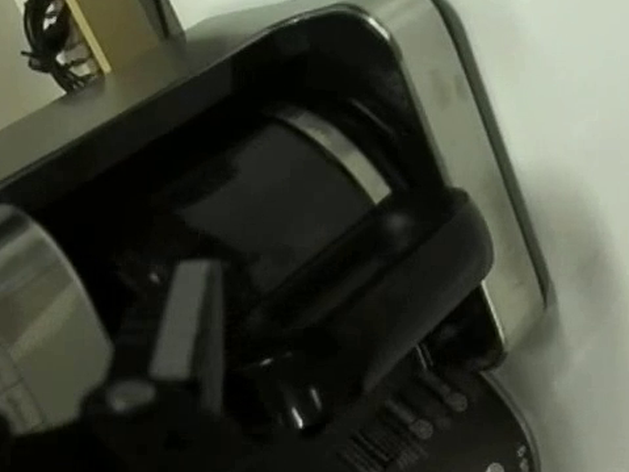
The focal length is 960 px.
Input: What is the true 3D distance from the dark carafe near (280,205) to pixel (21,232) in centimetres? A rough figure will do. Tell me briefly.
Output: Roughly 11 centimeters.
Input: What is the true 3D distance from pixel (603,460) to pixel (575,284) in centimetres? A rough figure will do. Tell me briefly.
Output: Roughly 12 centimeters.
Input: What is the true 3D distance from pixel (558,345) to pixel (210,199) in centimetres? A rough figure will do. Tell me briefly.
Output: Roughly 21 centimeters.
